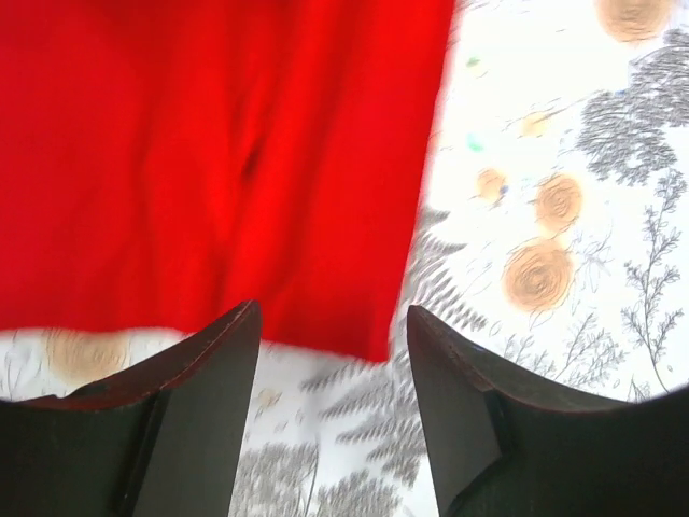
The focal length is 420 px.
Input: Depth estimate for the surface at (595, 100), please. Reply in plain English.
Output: Looks like 0.216m.
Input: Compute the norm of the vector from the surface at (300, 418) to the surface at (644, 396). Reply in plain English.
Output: They're about 0.201m apart.
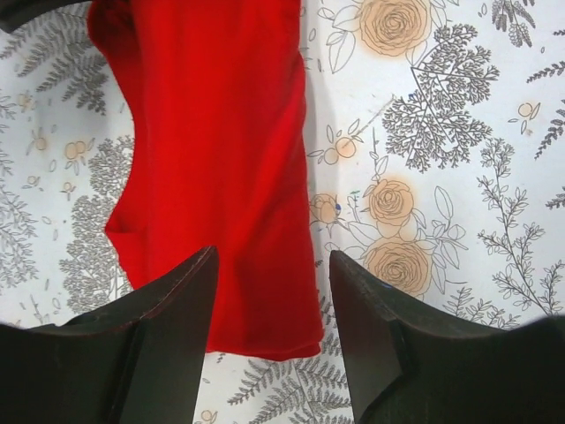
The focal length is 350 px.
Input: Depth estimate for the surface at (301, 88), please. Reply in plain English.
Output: Looks like 0.190m.
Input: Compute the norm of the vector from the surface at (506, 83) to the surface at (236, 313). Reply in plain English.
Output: They're about 0.200m apart.
